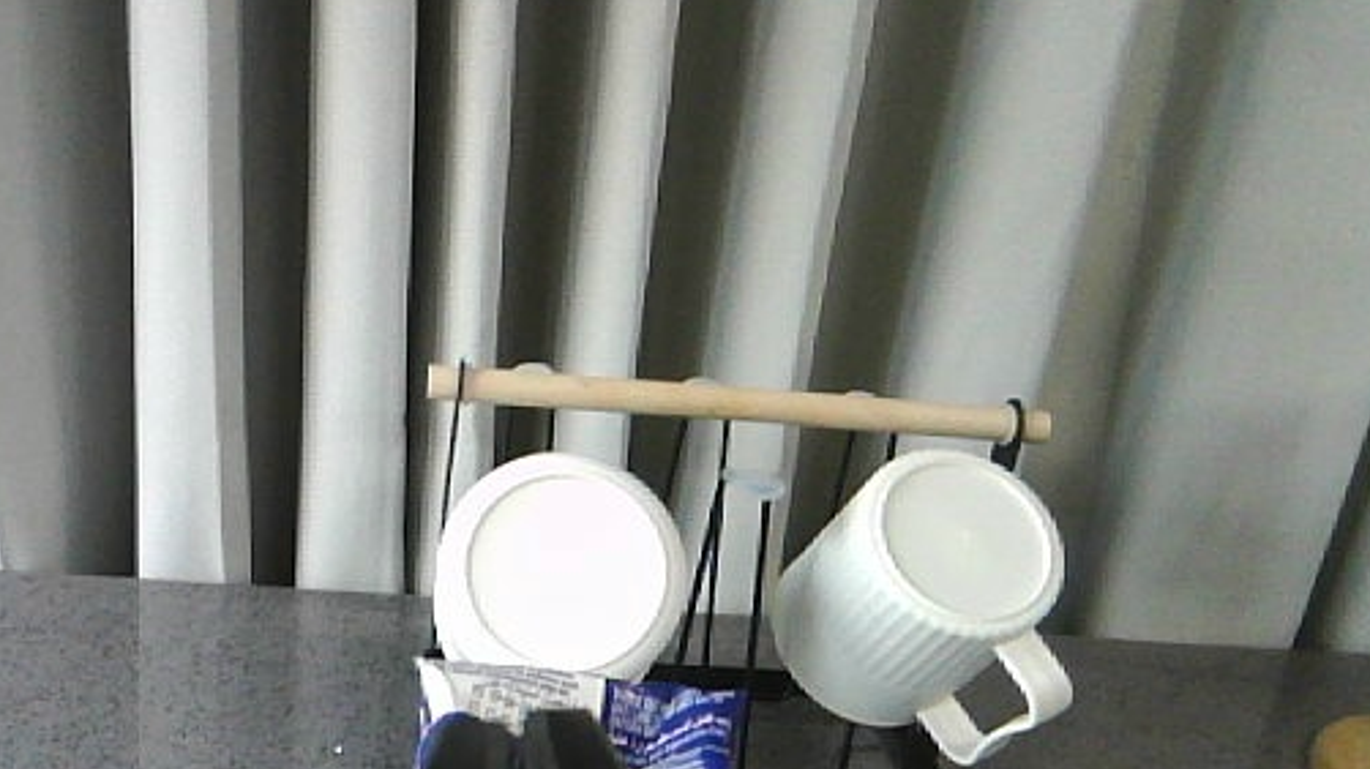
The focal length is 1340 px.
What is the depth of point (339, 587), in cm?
70.7
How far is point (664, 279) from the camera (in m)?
0.669
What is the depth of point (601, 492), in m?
0.455
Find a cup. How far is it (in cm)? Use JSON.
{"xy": [926, 584], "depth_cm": 46.2}
